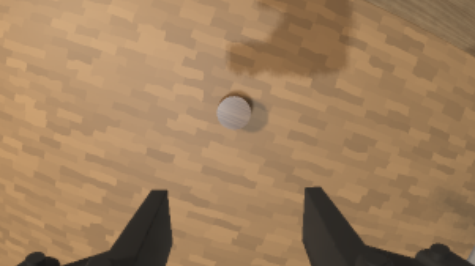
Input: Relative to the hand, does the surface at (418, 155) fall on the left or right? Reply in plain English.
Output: Relative to the gripper, the surface at (418, 155) is on the right.
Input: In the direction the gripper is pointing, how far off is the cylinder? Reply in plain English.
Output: The approach-axis offset between the TCP and the cylinder is 26.2 cm.
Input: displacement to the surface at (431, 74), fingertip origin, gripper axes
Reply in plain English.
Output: For the jaws to reach the surface at (431, 74), they need to travel 25.0 cm right, 3.3 cm up and 29.3 cm forward.
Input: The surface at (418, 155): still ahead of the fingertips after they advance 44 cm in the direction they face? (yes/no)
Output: No
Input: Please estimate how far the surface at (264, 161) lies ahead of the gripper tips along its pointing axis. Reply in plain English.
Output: In the gripper's forward direction, the gap from the tips to the surface at (264, 161) measures 29.1 cm.
